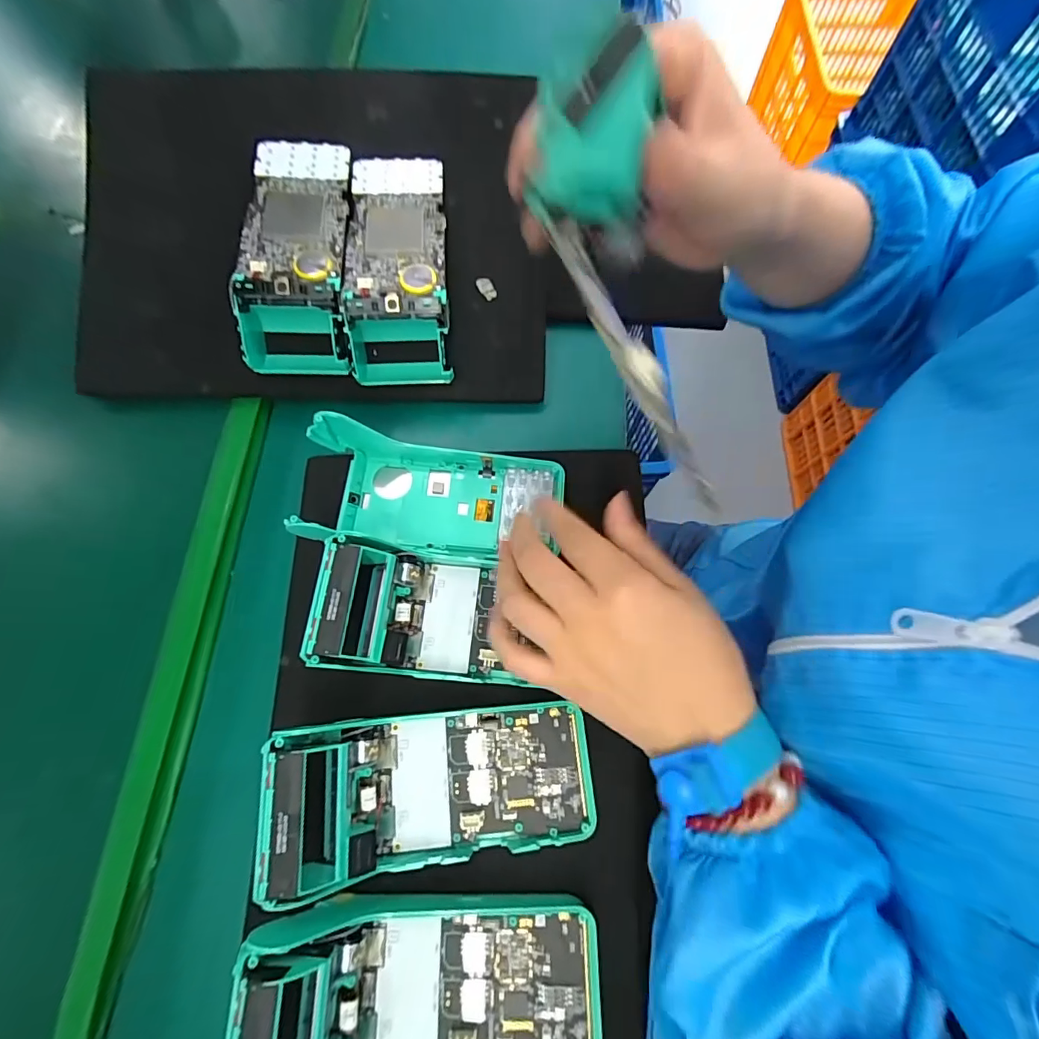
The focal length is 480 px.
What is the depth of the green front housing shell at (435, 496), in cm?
31.8
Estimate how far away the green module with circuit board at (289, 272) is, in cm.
34.0
